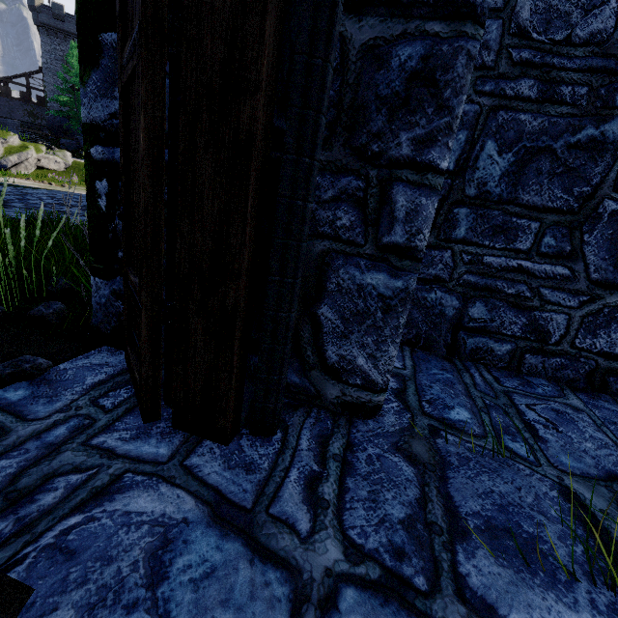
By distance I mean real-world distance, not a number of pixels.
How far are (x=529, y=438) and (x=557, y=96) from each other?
9.35ft

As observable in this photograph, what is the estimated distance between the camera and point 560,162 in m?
2.77

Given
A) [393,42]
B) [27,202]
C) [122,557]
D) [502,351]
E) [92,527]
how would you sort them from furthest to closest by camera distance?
[27,202], [502,351], [393,42], [92,527], [122,557]

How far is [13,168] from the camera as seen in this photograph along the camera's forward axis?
1967 cm

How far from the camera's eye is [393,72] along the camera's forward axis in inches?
61.3

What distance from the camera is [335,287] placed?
1.91 m

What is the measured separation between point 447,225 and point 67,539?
3474 mm

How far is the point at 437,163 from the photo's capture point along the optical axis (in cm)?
165

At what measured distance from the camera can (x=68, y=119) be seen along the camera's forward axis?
35031 millimetres

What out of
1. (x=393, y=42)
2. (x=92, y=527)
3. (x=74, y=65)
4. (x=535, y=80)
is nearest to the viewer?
(x=92, y=527)

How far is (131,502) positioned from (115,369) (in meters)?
1.17

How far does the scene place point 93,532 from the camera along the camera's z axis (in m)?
1.19

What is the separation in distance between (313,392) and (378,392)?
439 millimetres

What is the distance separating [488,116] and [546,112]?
1.50ft

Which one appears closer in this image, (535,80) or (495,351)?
(535,80)

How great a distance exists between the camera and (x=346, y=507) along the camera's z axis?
4.79 ft

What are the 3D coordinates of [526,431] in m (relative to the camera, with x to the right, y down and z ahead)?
(1.62, 0.91, 2.30)

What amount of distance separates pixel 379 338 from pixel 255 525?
118cm

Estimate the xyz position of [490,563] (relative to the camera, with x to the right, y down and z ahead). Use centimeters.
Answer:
(77, 108, 132)

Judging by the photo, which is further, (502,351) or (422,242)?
(502,351)

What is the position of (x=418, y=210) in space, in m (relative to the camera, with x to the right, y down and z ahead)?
(0.61, -0.54, 1.71)

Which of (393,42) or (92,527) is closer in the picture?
(92,527)

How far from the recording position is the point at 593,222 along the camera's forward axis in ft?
9.24
